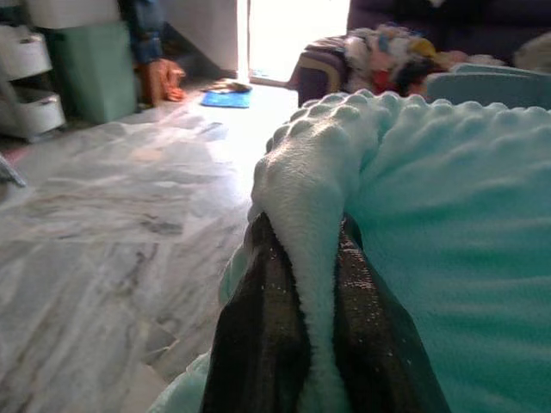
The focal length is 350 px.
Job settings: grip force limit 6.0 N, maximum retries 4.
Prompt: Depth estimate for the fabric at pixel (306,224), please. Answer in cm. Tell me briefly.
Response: In this image, the depth of the fabric at pixel (306,224) is roughly 6.9 centimeters.

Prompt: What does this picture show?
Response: A dark gripper is holding a piece of teal fabric with a bumpy edge inside a room with a marble-patterned floor.

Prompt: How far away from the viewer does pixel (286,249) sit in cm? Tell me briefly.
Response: The range from the camera to pixel (286,249) is 6.9 centimeters.

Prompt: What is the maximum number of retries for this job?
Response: 4 retries

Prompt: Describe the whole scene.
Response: In the foreground, a dark two-fingered gripper pinches a teal cloth with a bobbled edge. Behind it is a shiny grey and white marble-patterned floor leading to a bright doorway. A pile of mixed clothes lies on dark furniture at the upper right, and a green container and white storage bins stand at the upper left.

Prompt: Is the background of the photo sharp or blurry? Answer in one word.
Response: Blurry

